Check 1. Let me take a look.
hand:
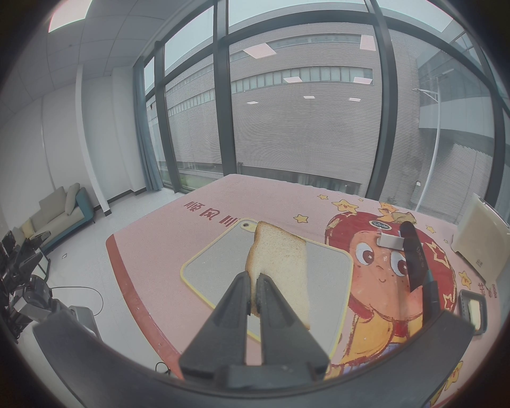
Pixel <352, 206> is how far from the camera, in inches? 15.1
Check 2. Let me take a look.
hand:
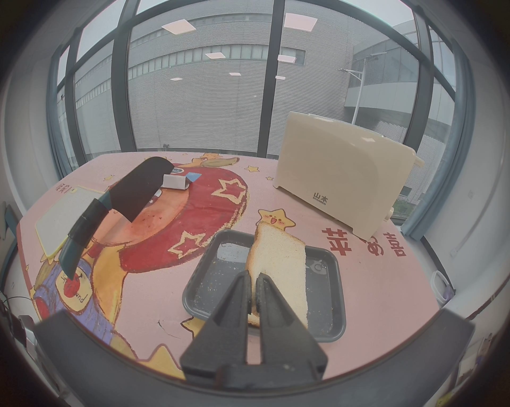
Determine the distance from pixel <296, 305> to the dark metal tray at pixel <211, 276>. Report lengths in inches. 3.6
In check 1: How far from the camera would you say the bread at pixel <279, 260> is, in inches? 4.1
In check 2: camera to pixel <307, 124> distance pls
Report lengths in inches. 8.0
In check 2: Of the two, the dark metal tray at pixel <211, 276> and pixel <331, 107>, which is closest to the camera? dark metal tray at pixel <211, 276>
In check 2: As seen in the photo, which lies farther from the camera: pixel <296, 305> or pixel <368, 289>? pixel <368, 289>
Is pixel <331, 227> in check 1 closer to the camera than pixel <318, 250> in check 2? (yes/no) no
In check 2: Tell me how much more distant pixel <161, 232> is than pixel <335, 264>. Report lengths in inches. 1.2
